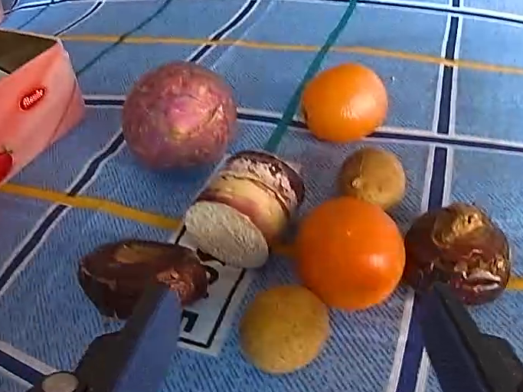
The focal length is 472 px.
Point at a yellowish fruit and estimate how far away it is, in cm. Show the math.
Pixel: (285, 328)
Opposite edges: (249, 303), (317, 356)
Apparent size = √((317 − 249)² + (356 − 303)²) = 86 px
Physical size ≈ 2.5 cm
Depth = focal length × physical size / apparent size = 472 × 2.5 / 86 = 13.7 cm
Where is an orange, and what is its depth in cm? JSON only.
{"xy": [348, 253], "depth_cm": 13.5}
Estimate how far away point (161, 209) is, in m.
0.190
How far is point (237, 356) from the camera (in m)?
0.139
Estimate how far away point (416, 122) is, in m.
0.228
